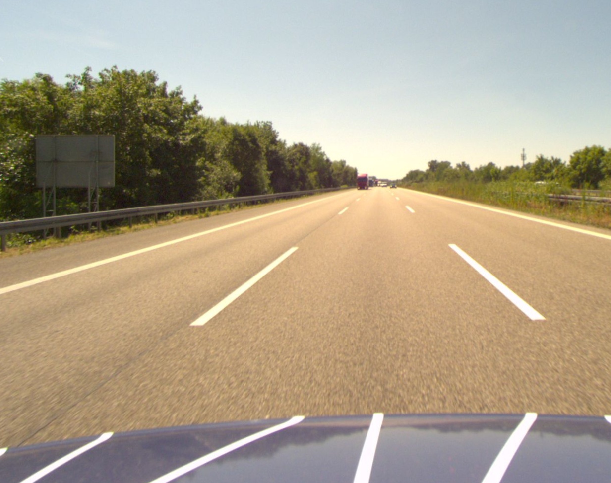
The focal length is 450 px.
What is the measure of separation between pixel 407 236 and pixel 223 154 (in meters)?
32.5

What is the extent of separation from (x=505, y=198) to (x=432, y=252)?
16.0 meters

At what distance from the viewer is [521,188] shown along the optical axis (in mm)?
24212

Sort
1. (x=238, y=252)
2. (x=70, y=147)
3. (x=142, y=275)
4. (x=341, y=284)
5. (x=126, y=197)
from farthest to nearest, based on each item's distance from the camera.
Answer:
(x=126, y=197), (x=70, y=147), (x=238, y=252), (x=142, y=275), (x=341, y=284)

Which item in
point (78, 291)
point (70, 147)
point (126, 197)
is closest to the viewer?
point (78, 291)

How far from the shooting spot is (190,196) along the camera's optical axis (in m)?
37.8

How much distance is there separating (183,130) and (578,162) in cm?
6082

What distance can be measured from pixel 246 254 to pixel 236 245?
63.7 inches

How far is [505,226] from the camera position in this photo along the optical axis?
14.7 meters

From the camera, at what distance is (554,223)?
14.5 meters

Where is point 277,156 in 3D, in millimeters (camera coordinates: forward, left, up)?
(56399, 3066, 10679)

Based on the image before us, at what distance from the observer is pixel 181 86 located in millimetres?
34610

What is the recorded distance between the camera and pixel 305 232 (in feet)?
51.7

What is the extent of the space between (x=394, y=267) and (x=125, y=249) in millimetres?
8054

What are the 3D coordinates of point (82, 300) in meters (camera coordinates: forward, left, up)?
(7.64, 3.27, -0.82)

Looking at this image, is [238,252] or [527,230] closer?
[238,252]

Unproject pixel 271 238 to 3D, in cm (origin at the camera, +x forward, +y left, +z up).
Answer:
(1436, 94, 15)

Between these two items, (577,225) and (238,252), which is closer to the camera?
(238,252)

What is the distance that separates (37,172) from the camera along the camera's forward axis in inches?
902

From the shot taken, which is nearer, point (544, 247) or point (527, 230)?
point (544, 247)

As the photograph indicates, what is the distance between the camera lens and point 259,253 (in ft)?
37.5

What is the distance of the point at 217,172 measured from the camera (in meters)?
40.3

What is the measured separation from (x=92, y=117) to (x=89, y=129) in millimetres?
1297
